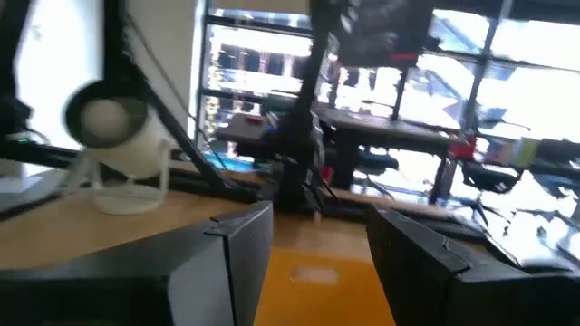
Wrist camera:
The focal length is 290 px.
(1) The spot at pixel (x=114, y=125) vs the spot at pixel (x=40, y=281): is the first one farther from the camera?
Solution: yep
(2) The spot at pixel (x=437, y=244) vs the spot at pixel (x=441, y=146): is the first one farther from the camera?
Solution: nope
(3) The spot at pixel (x=520, y=43) vs the spot at pixel (x=76, y=33): is the first one farther from the camera?
Solution: yep
(4) Is the spot at pixel (x=445, y=62) more distant from the camera than 200 cm?
Solution: yep
(5) What distance is there between the spot at pixel (x=76, y=33) and the spot at pixel (x=40, y=281)?
Solution: 294.6 cm
(6) how far is the spot at pixel (x=441, y=146) from the spot at pixel (x=437, y=244) in real life
Solution: 97.4 cm
